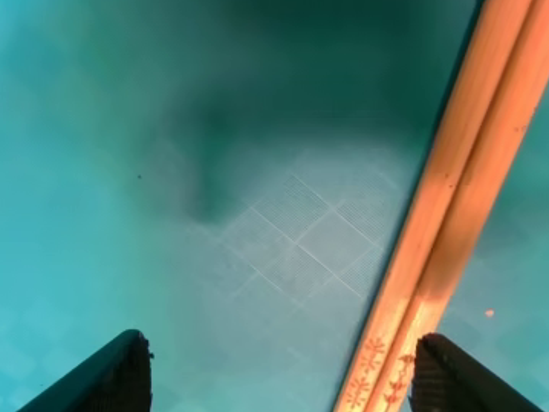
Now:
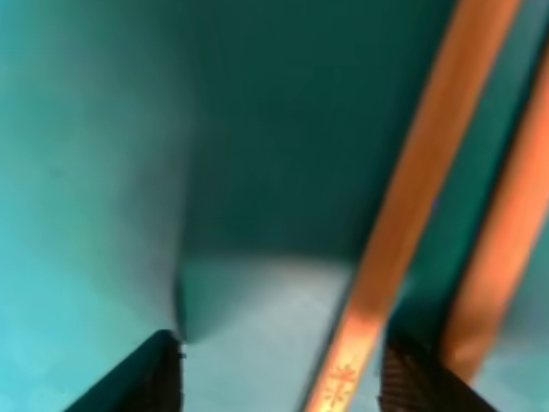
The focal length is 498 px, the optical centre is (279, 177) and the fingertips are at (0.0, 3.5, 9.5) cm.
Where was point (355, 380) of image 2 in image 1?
[384, 352]
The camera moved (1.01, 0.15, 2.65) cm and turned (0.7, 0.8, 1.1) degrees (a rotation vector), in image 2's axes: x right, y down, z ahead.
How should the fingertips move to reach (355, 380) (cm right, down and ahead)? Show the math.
Match in image 1: (384, 352)
Lens distortion: small
Without the rotation = (384, 352) rotated by (-0.7, -0.8, -1.1) degrees = (381, 356)
Shift in x = 381 - 355 = 26 px
Pixels from centre = 381 - 279 = 102 px
Depth = (focal length * move right - pixels from centre * move ahead) / shift = (498 * 1.01 - 102 * 2.65) / 26 = (502.98 - 270.3) / 26 = 232.68 / 26 = 8.9 cm
Right of the camera = (x - centre x) * depth / focal length = (355 - 279) * 8.9 / 498 = 1.4 cm
Down from the camera = (y - centre y) * depth / focal length = (380 - 177) * 8.9 / 498 = 3.6 cm
Offset = (right, down, depth) - fingertips = (1.4, 3.6, 8.9) - (0.0, 3.5, 9.5) = (1.4, 0.1, -0.6) cm
If I closed now, would that point be between the fingertips? yes
